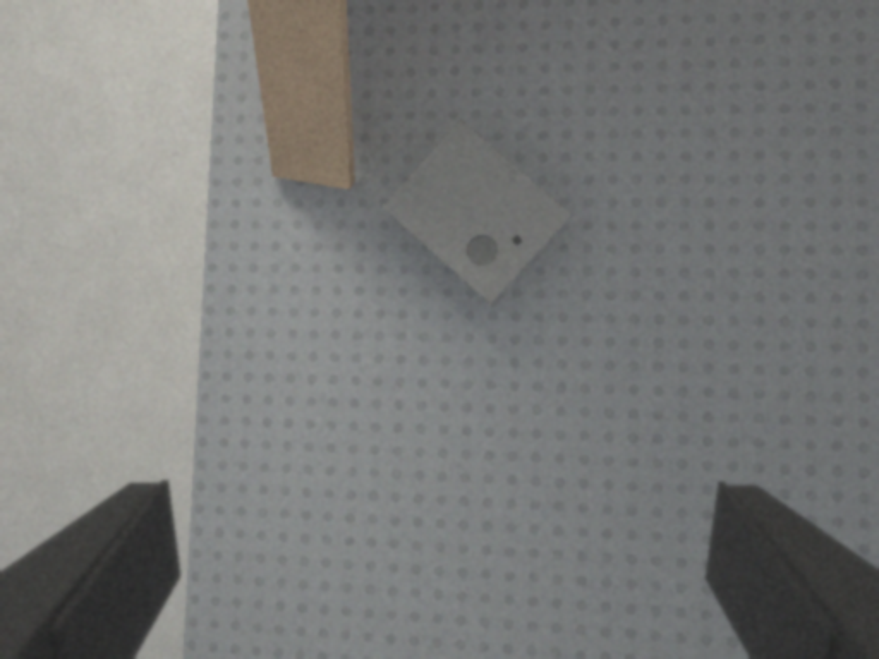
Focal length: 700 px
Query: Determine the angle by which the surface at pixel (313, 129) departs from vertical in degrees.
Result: 44 deg.
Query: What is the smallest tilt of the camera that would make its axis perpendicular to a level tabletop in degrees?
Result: 9 deg.
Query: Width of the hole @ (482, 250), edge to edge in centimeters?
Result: 2 centimeters.
